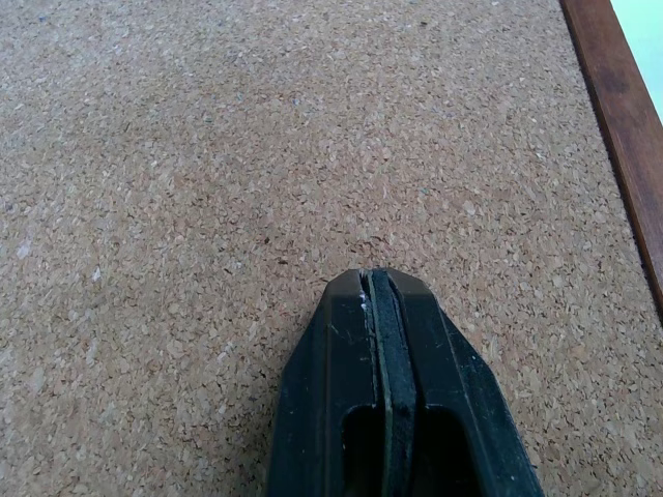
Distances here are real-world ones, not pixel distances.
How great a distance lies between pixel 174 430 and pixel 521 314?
8.7cm

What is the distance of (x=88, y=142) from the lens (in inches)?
5.17

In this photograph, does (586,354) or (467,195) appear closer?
(586,354)

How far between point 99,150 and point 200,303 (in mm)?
66

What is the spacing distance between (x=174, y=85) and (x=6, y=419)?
0.363ft

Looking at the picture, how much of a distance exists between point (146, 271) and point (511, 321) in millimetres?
96

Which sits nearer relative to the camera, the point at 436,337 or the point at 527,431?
the point at 436,337

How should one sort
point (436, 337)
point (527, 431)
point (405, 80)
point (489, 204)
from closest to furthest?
1. point (436, 337)
2. point (527, 431)
3. point (489, 204)
4. point (405, 80)

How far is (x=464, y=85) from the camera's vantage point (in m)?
0.139

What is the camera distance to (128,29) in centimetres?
15.7

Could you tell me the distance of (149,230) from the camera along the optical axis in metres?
0.115

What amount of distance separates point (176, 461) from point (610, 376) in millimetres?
101

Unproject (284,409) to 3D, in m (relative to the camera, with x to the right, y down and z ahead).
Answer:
(-0.007, 0.024, 0.062)

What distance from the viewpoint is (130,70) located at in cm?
14.6

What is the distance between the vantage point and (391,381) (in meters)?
0.062

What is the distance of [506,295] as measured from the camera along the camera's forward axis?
0.343 ft

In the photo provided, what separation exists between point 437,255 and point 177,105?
99 millimetres

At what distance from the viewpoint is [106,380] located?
97 mm

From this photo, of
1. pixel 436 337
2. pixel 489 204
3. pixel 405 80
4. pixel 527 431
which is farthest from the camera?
pixel 405 80

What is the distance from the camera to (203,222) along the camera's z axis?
116 millimetres

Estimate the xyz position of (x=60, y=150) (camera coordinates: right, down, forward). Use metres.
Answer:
(-0.087, -0.032, 0.130)

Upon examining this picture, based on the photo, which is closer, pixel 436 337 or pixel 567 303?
pixel 436 337

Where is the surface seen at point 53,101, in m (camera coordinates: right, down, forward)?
(-0.097, -0.052, 0.140)
